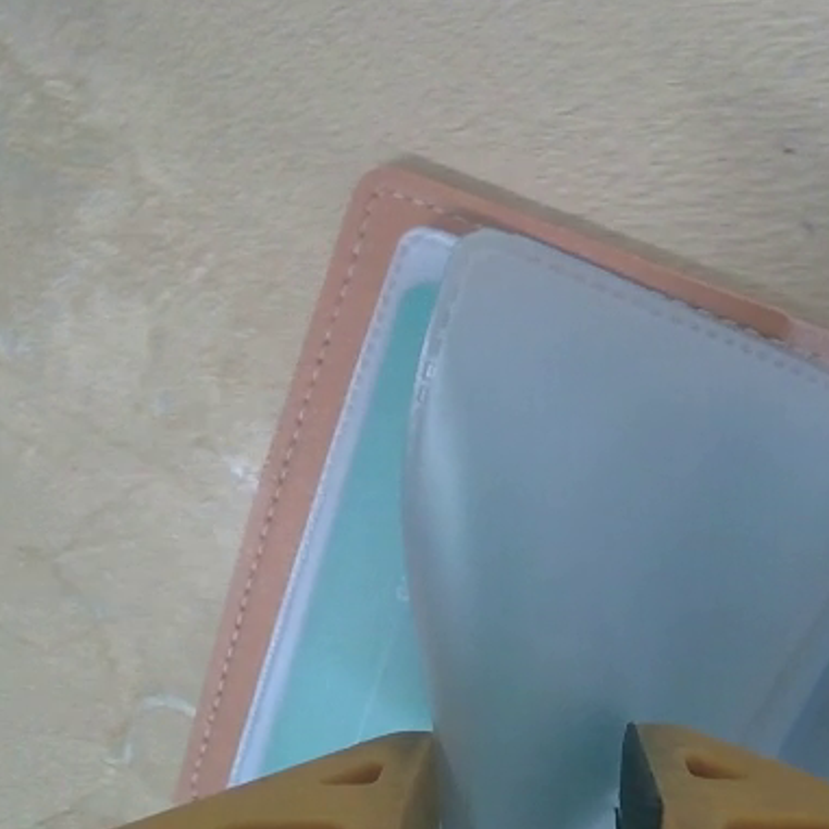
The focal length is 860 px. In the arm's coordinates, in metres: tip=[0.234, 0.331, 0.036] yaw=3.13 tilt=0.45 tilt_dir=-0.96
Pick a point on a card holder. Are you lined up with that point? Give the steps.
Card holder: at (710, 595)
Where the gripper would land: (563, 725)
Gap right in the image ≈ 0.017 m
Gap up in the image ≈ 0.015 m
Image right, in the arm's axes = (cos(yaw), sin(yaw)) = (cos(3.13), sin(3.13)) = (-1.000, 0.012)
Image up, in the arm's axes = (-sin(yaw), cos(yaw)) = (-0.012, -1.000)
Move = gap right × image right + gap up × image up = 0.017 × (-1.000, 0.012) + 0.015 × (-0.012, -1.000) = (-0.017, -0.015) m
New position = tip + move = (0.234, 0.331) + (-0.017, -0.015) = (0.217, 0.316) m
Length of the move = √((-0.017)² + (-0.015)²) = 0.023 m
Lined up (within 0.02 m)? 0.023 ≥ 0.02, so no
